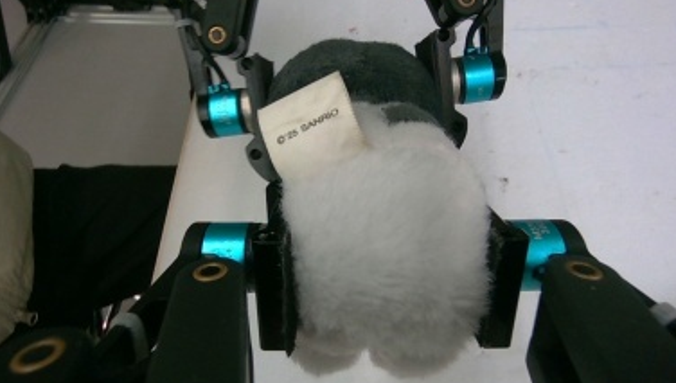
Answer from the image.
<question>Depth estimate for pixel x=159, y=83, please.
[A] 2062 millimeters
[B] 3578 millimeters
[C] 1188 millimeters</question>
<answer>[C]</answer>
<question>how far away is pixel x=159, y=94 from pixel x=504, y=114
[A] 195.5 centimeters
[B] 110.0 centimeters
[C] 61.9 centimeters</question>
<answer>[B]</answer>
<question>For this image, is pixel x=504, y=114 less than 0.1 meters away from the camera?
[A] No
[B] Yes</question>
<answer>[A]</answer>
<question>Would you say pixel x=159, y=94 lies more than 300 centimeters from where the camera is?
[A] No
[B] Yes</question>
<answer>[A]</answer>
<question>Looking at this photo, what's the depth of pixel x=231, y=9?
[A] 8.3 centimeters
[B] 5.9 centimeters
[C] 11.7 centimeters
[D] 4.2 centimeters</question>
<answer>[C]</answer>
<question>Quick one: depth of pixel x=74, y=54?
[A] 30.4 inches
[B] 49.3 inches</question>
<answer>[B]</answer>
